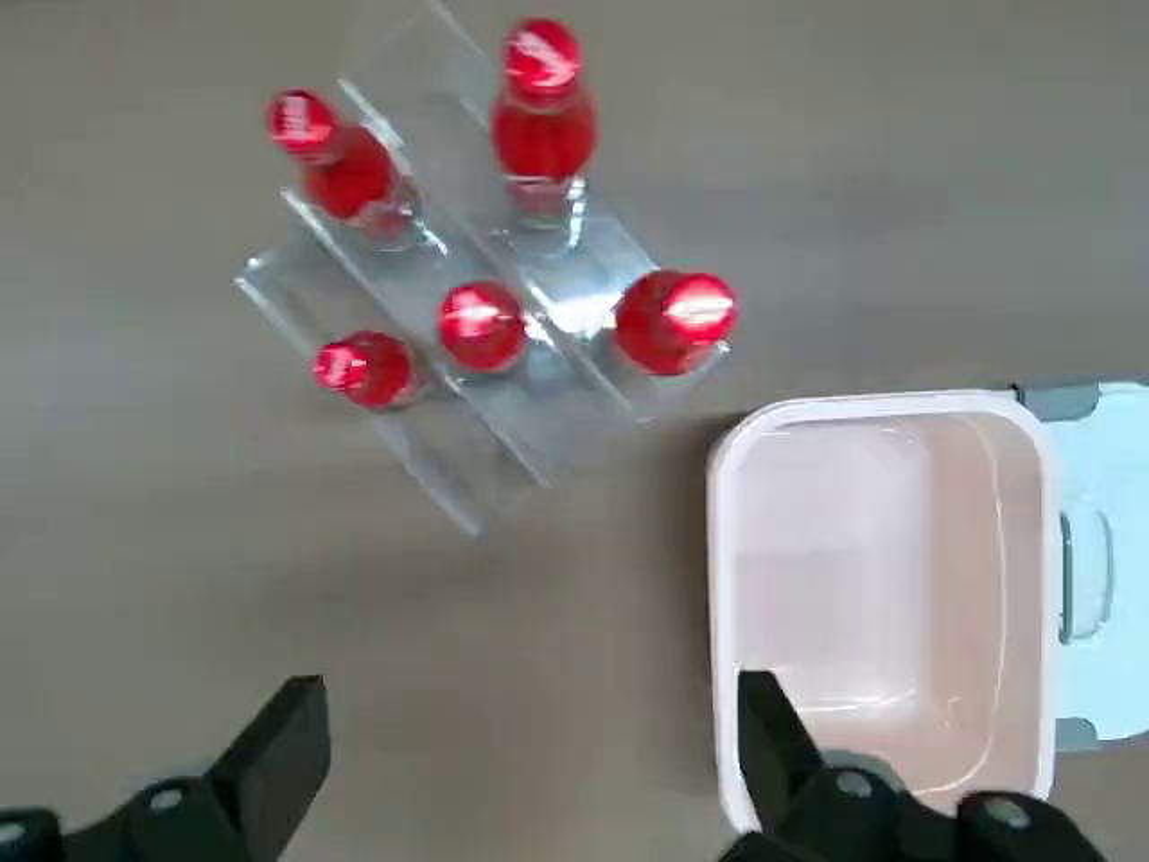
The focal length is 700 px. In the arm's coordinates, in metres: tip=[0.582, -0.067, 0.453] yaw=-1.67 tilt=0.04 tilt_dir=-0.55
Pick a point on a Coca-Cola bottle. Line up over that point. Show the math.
Coca-Cola bottle: at (352, 180)
Going straight down, the gripper lands at: (559, 457)
Gap right in the picture ~ -0.104 m
Gap up in the picture ~ 0.171 m
Picture right, in the arm's axes = (cos(yaw), sin(yaw)) = (cos(-1.67), sin(-1.67)) = (-0.099, -0.995)
Picture up, in the arm's axes = (-sin(yaw), cos(yaw)) = (0.995, -0.099)
Move = gap right * picture right + gap up * picture up = -0.104 * (-0.099, -0.995) + 0.171 * (0.995, -0.099) = (0.180, 0.087) m
New position = tip + move = (0.582, -0.067) + (0.180, 0.087) = (0.762, 0.020) m
Length of the move = sqrt(0.180**2 + 0.087**2) = 0.200 m
Lined up before the move (within 0.02 m)? 0.200 >= 0.02, so no
